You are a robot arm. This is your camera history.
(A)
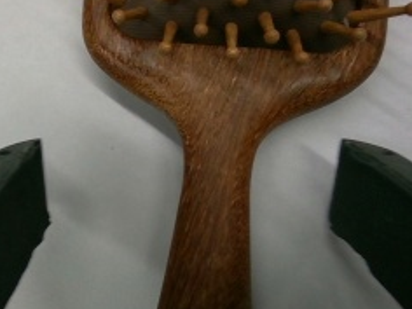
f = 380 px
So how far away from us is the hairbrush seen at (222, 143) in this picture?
97 millimetres

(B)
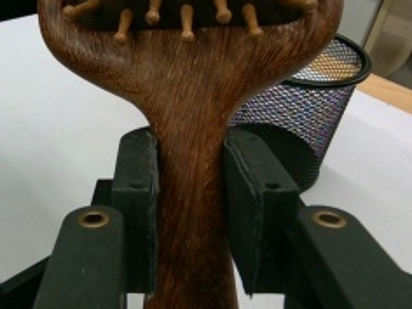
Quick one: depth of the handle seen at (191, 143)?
84 millimetres

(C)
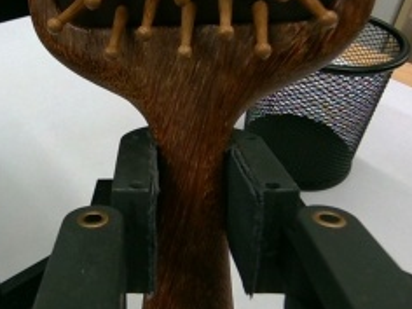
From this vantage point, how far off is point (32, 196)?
245 millimetres

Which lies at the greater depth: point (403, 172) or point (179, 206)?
Point (403, 172)

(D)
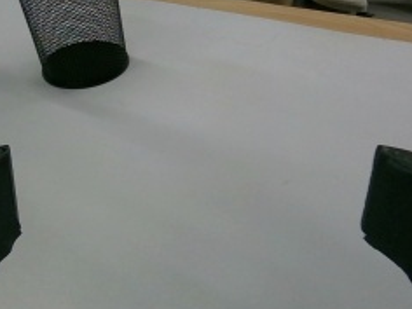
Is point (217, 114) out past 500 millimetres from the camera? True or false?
False

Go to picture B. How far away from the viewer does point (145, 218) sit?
69 millimetres

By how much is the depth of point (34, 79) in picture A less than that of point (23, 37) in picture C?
307 millimetres

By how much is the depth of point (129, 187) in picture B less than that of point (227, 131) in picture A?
29 millimetres

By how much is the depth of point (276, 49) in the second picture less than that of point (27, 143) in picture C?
196 millimetres

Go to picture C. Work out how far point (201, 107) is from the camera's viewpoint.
82 millimetres

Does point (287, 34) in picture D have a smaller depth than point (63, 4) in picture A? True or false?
False

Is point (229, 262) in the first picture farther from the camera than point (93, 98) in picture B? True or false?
False

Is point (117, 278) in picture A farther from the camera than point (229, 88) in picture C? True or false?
True

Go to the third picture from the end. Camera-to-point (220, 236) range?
87 millimetres

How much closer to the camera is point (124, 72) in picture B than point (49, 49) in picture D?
215 millimetres

